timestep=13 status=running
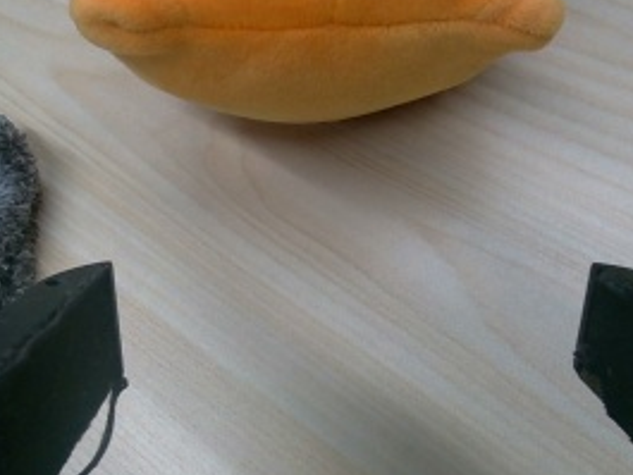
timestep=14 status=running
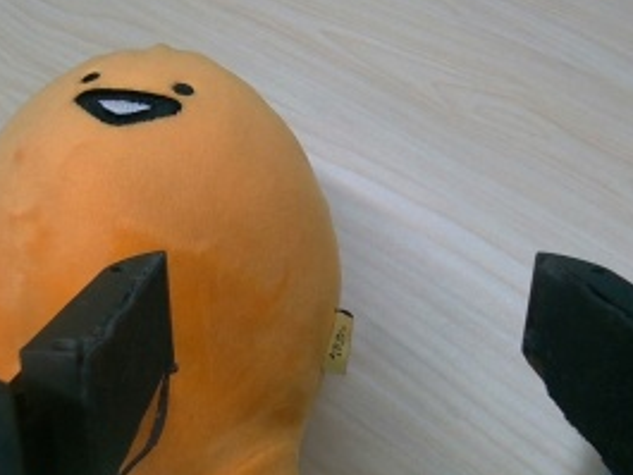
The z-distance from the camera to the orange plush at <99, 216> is 98 mm.
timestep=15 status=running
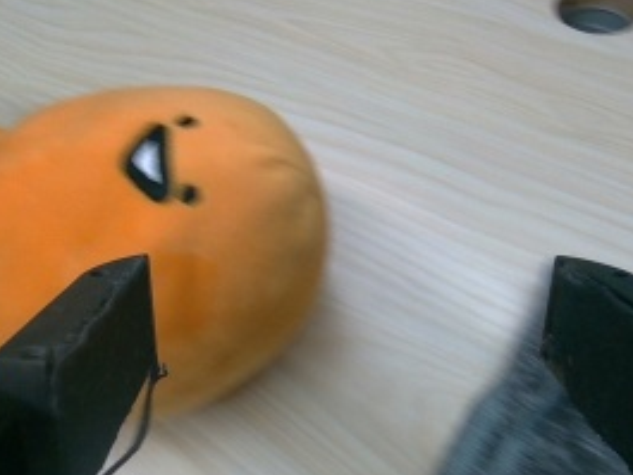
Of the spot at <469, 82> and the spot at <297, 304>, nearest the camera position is the spot at <297, 304>.
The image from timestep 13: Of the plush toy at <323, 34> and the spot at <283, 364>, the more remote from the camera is the spot at <283, 364>.
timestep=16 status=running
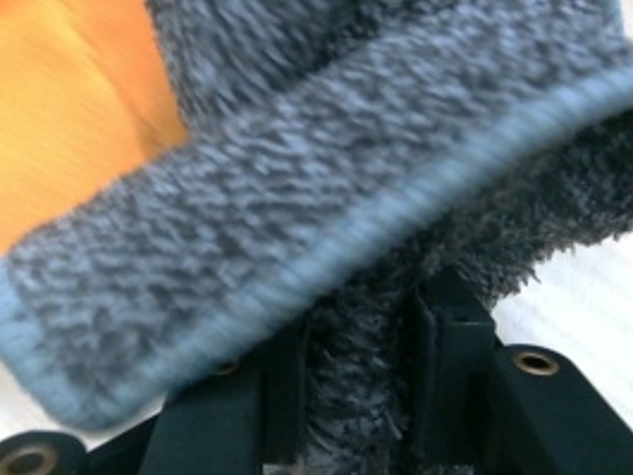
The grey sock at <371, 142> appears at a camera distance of 66 mm.
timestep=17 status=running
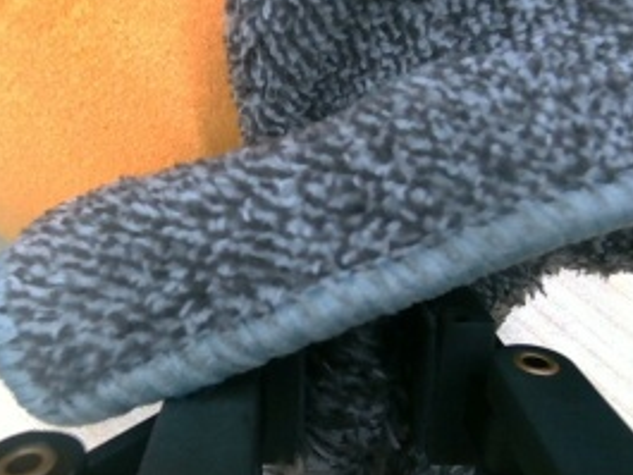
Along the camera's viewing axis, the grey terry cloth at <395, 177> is 66 mm out.
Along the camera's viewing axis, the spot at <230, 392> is 65 mm out.
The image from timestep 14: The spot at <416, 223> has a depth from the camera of 230 mm.
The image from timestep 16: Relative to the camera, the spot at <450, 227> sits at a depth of 88 mm.
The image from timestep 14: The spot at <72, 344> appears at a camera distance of 65 mm.
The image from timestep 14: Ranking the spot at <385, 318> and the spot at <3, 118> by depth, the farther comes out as the spot at <3, 118>.
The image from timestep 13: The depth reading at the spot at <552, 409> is 141 mm.
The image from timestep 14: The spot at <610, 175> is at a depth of 235 mm.
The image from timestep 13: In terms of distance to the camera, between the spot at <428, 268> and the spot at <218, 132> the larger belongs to the spot at <218, 132>.
